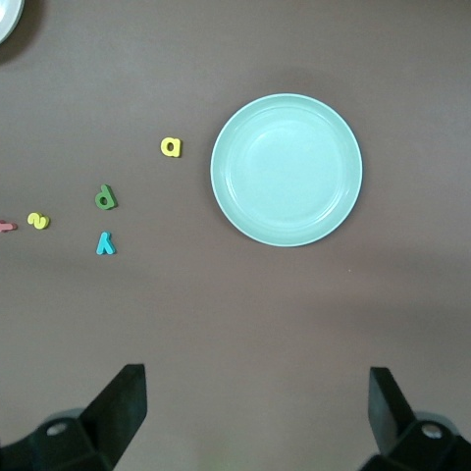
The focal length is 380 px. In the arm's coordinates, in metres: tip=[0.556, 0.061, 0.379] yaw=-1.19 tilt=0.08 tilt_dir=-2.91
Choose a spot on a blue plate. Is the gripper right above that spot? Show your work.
Blue plate: at (287, 159)
Spot straight below the gripper: (278, 228)
Offset right in the picture: about 0.012 m
Offset up in the picture: about 0.095 m
Picture right, in the arm's axes = (cos(yaw), sin(yaw)) = (cos(-1.19), sin(-1.19)) = (0.372, -0.928)
Picture up, in the arm's axes = (-sin(yaw), cos(yaw)) = (0.928, 0.372)
Move = offset right * picture right + offset up * picture up = 0.012 * (0.372, -0.928) + 0.095 * (0.928, 0.372) = (0.093, 0.024) m
Target = tip + move = (0.556, 0.061) + (0.093, 0.024) = (0.649, 0.085) m
Distance to move = sqrt(0.093^2 + 0.024^2) = 0.096 m
Lined up (within 0.02 m)? 0.096 >= 0.02, so no
